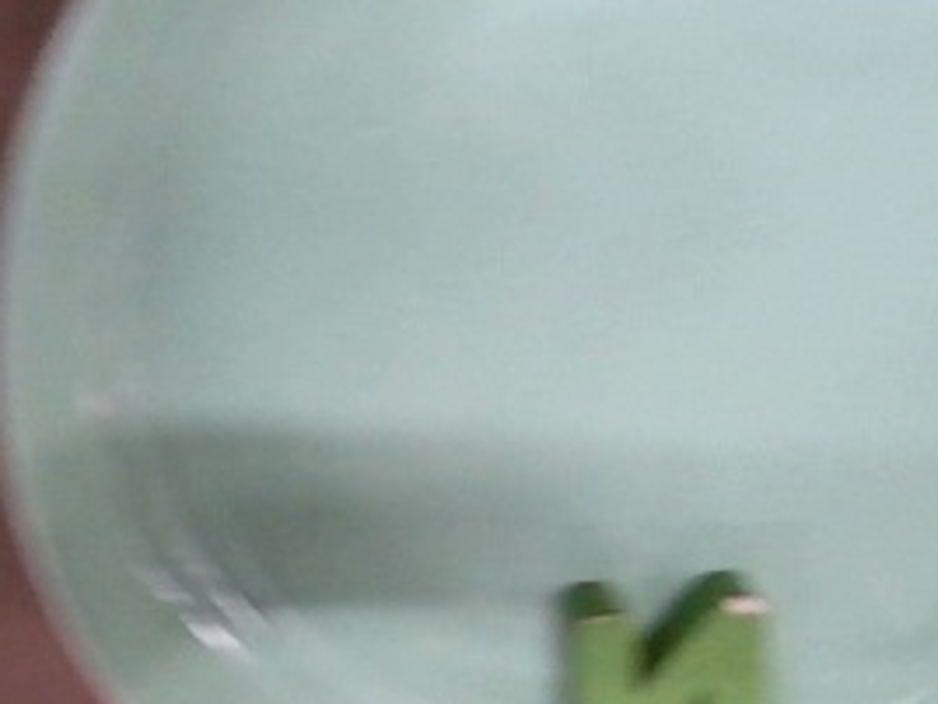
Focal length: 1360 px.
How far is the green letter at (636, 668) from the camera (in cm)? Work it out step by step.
Actual size ≈ 3.3 cm
Endpoints: (558, 668), (771, 668)
Apparent size = 771 - 558 = 213 px
Distance = focal length · actual size / apparent size = 1360 · 3.3 / 213 = 21.1 cm
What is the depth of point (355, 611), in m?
0.210
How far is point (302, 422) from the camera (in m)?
0.202
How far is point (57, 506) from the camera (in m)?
0.186
